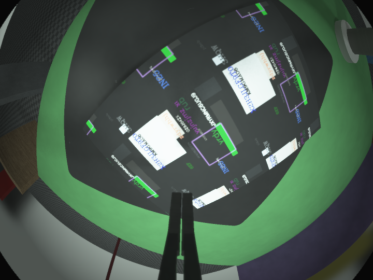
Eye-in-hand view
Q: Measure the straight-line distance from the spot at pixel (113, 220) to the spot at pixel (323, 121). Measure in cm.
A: 45.6 cm
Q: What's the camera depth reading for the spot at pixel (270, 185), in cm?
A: 18.8 cm
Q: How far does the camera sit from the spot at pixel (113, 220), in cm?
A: 23.2 cm
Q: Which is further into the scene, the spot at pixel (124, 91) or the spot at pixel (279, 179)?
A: the spot at pixel (279, 179)
